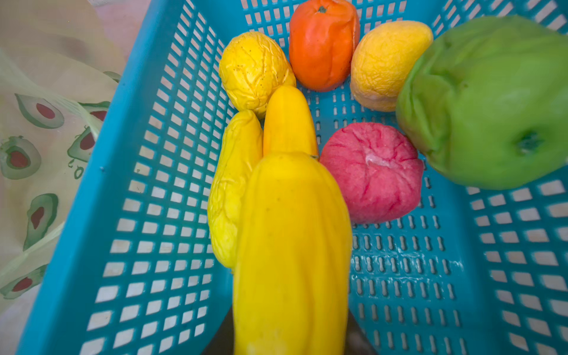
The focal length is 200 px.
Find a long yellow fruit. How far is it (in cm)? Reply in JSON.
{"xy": [294, 227], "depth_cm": 5.9}
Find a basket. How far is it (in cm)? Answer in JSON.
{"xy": [460, 270], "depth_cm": 14.5}
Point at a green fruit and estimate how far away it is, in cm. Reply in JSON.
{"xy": [482, 107], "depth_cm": 7.7}
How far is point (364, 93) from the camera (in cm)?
17.2
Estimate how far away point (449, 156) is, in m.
0.093
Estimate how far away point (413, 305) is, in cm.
14.5
